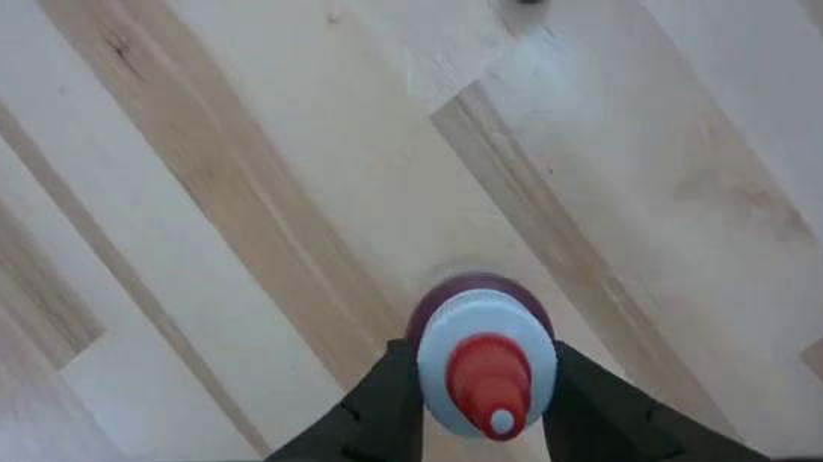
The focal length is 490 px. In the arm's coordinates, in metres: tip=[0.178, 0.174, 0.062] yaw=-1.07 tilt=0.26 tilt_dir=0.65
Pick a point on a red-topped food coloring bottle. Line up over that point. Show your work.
Red-topped food coloring bottle: pixel (483, 370)
Where the gripper would land: (481, 358)
Offset right in the picture ~ -0.001 m
Offset up in the picture ~ 0.004 m
Picture right, in the arm's axes = (cos(yaw), sin(yaw)) = (cos(-1.07), sin(-1.07)) = (0.480, -0.877)
Picture up, in the arm's axes = (-sin(yaw), cos(yaw)) = (0.877, 0.480)
Move = offset right * picture right + offset up * picture up = -0.001 * (0.480, -0.877) + 0.004 * (0.877, 0.480) = (0.003, 0.003) m
Goal = tip + move = (0.178, 0.174) + (0.003, 0.003) = (0.181, 0.177) m
Distance to move = sqrt(0.003**2 + 0.003**2) = 0.004 m
Lined up already (within 0.02 m)? 0.004 < 0.02, so yes
